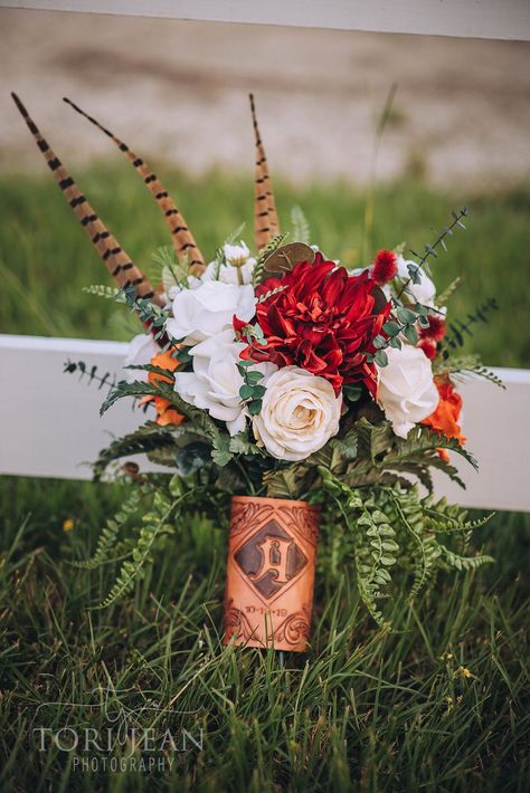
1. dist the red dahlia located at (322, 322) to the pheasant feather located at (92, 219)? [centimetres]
28.1 centimeters
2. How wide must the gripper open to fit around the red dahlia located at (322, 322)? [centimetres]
11.0 centimeters
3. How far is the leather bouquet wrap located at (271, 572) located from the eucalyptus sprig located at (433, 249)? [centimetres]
34.1 centimeters
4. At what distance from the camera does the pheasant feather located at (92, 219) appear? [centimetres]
114.1 centimeters
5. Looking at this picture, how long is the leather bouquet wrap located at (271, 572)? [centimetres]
13.9 centimeters
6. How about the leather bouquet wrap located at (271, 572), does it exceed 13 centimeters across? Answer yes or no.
no
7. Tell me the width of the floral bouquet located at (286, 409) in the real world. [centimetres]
44.3 centimeters
